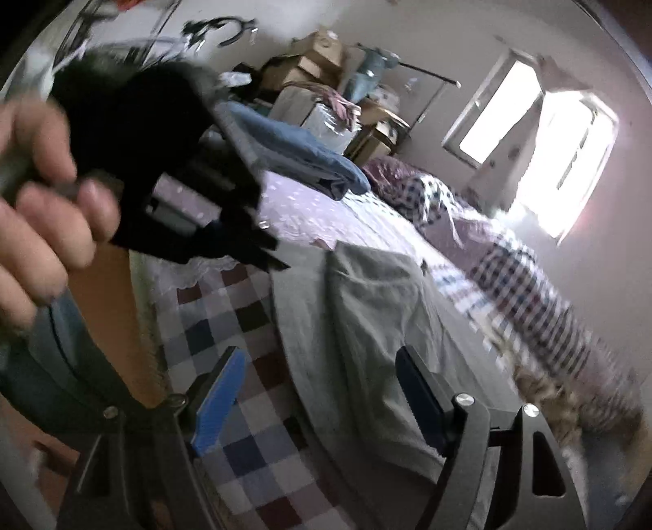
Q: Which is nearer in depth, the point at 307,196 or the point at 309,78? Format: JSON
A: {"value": "point at 307,196"}
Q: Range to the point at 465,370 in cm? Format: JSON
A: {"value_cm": 21.9}
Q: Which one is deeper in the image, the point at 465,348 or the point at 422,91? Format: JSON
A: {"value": "point at 422,91"}
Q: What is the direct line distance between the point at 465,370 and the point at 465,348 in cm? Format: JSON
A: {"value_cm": 3.7}
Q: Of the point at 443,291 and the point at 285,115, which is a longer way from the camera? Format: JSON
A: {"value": "point at 285,115"}
